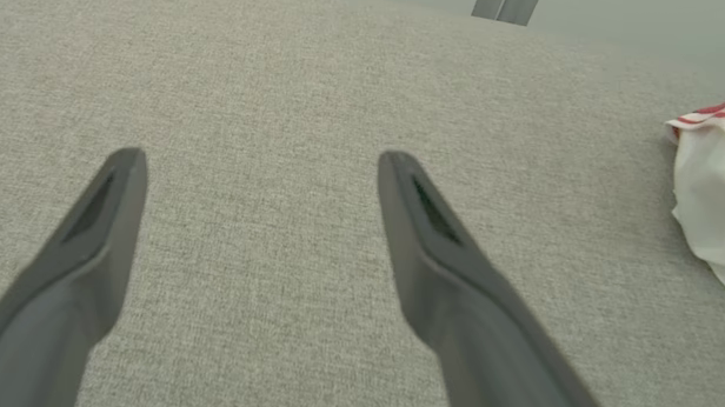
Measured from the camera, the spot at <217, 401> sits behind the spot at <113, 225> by 104 millimetres.
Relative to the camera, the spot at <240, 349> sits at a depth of 198 millimetres.
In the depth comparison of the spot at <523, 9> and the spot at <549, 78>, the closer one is the spot at <549, 78>.
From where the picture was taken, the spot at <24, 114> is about 246 millimetres away.
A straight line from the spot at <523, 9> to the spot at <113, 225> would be 780 millimetres long.
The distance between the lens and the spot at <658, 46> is 810 millimetres.
